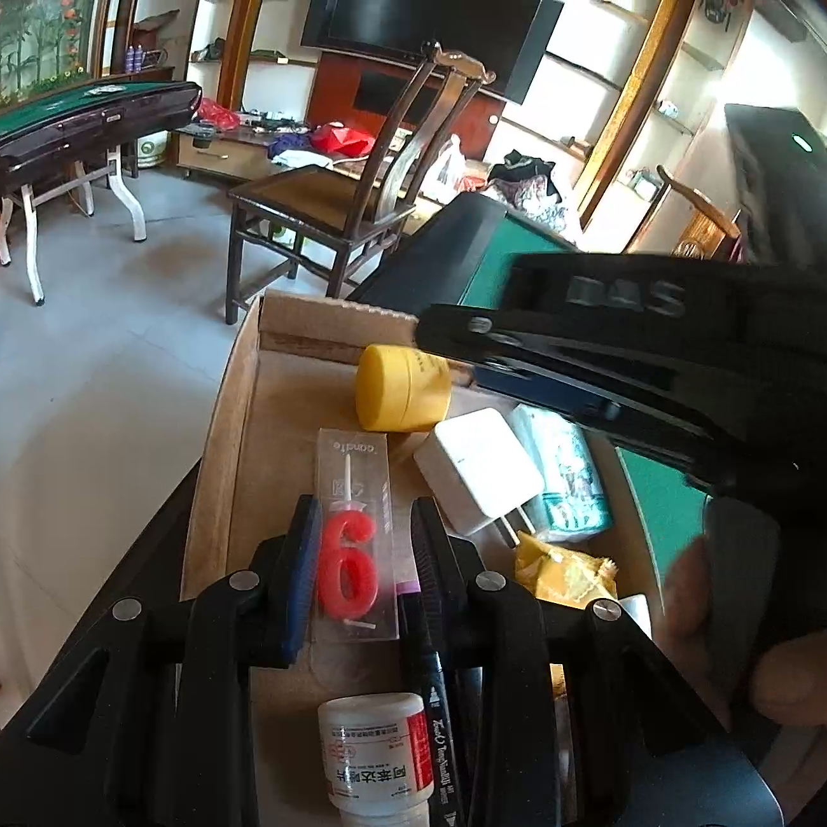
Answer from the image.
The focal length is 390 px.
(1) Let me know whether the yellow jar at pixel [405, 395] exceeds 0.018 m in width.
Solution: yes
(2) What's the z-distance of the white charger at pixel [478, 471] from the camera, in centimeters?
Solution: 16.1 cm
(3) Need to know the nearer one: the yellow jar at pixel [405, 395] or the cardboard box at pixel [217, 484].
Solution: the cardboard box
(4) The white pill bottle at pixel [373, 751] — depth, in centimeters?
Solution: 7.9 cm
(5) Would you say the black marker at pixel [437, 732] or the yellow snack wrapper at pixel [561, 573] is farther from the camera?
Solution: the yellow snack wrapper
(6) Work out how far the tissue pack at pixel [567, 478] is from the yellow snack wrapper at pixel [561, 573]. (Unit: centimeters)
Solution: 5.7 cm
